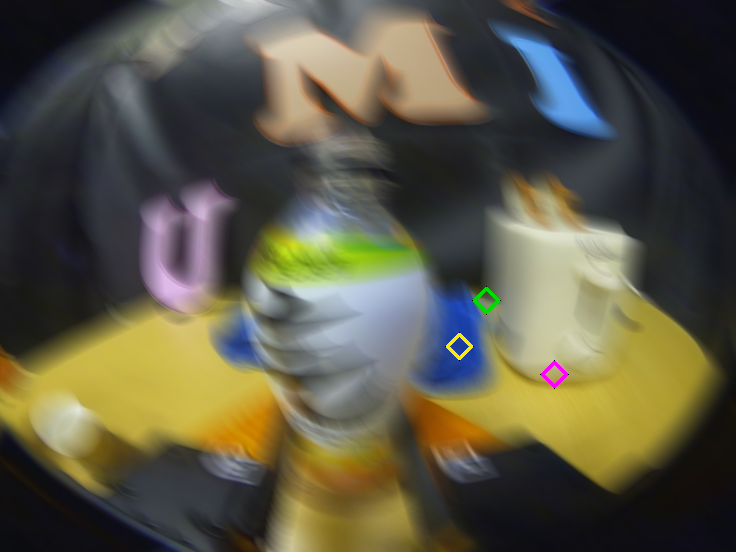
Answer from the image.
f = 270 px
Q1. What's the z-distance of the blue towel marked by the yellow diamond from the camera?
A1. 291 mm

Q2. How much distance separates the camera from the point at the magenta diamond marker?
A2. 210 mm

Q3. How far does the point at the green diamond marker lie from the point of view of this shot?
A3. 421 mm

